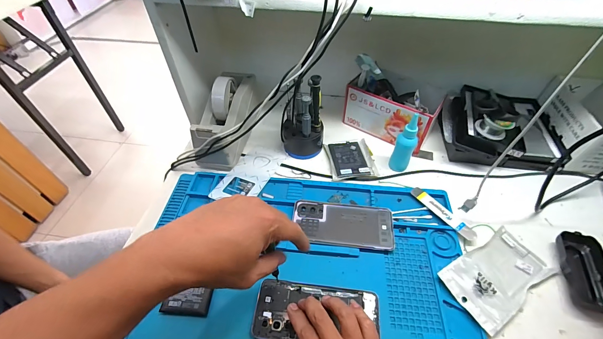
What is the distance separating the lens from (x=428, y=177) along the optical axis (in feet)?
1.730

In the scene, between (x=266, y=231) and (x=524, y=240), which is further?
(x=524, y=240)

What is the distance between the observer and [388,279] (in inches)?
15.80

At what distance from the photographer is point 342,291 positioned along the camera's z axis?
0.389 m

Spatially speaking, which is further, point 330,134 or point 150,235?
point 330,134

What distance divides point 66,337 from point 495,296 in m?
0.468

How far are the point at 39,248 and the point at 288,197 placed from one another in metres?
0.577

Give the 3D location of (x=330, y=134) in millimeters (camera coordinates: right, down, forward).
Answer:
(63, -75, 606)

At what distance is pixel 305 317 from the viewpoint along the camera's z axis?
340mm

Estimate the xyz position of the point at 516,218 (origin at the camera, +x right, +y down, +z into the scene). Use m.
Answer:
(0.357, 0.081, 0.468)

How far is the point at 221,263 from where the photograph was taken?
0.802 feet

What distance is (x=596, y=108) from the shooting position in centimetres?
59.0

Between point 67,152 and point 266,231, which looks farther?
point 67,152

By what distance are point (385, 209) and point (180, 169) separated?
38.6 cm

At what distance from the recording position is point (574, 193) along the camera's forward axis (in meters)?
0.490

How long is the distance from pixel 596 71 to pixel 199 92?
829 millimetres

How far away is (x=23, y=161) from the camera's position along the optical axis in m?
1.173

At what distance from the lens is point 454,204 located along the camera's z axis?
0.484 m

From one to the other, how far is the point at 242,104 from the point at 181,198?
0.206 meters

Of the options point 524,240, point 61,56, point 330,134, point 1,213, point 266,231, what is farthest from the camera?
point 61,56

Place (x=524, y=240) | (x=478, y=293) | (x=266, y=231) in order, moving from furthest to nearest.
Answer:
(x=524, y=240), (x=478, y=293), (x=266, y=231)

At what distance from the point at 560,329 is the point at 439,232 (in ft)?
0.577

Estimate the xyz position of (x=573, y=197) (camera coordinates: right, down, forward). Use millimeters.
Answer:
(473, 49, 491)
